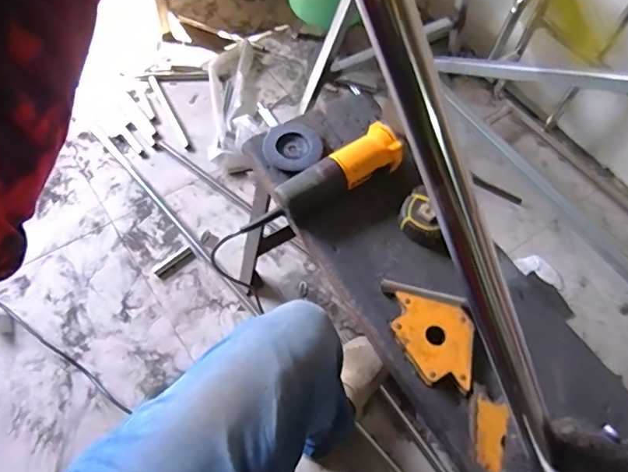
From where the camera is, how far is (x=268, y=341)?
512mm

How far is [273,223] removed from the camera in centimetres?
103.0

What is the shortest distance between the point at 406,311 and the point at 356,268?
0.313 feet

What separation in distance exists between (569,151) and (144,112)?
1.16 m

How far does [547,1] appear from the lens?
1.12 m

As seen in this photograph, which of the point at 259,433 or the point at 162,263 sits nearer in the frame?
the point at 259,433

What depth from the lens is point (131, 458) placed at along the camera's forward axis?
44.1 cm

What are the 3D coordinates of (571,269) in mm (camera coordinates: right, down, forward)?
(619, 79, 1165)

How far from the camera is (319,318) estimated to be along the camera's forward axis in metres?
0.55

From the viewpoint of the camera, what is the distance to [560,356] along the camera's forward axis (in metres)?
0.65

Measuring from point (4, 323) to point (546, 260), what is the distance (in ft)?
3.99

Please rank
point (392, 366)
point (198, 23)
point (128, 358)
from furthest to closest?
1. point (198, 23)
2. point (128, 358)
3. point (392, 366)

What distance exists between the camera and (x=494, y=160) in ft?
4.13

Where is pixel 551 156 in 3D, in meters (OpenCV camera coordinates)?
(0.651, -0.219, 1.326)

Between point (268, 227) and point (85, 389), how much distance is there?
0.48 metres

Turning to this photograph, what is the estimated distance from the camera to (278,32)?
1472 mm

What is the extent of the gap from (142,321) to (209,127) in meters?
0.54

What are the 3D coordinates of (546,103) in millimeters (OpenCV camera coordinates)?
(618, -351, 1283)

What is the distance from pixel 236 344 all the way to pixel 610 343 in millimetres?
946

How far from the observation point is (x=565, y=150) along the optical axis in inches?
52.11

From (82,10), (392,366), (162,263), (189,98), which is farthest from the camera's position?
(189,98)

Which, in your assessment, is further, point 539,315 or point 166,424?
point 539,315

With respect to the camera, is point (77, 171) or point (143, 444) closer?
point (143, 444)
